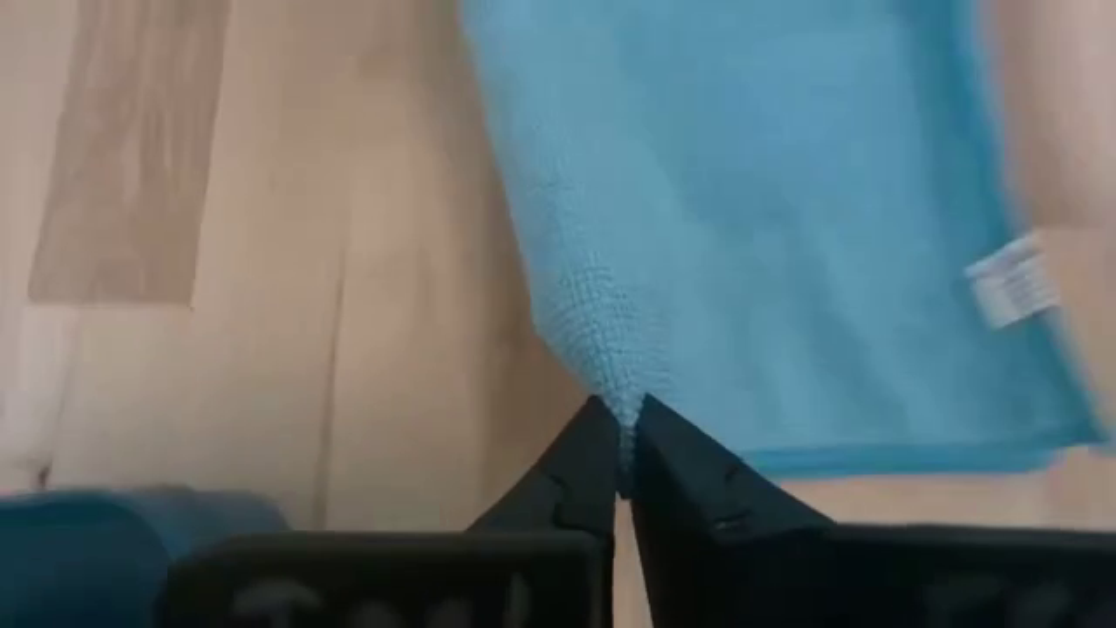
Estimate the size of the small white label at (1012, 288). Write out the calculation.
Actual size ≈ 2.4 cm
Edges: (998, 250), (1024, 318)
Size in pixels = √((1024 - 998)² + (318 - 250)²) = 73 px
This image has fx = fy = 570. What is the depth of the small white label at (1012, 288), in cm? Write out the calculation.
Distance from the camera = focal length × actual size / size in pixels = 570 × 2.4 / 73 = 18.7 cm
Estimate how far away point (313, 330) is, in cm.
16.7
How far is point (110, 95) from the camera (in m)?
0.176
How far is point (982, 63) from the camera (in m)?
0.202
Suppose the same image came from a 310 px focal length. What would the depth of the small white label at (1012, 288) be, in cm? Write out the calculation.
Distance from the camera = focal length × actual size / size in pixels = 310 × 2.4 / 73 = 10.2 cm
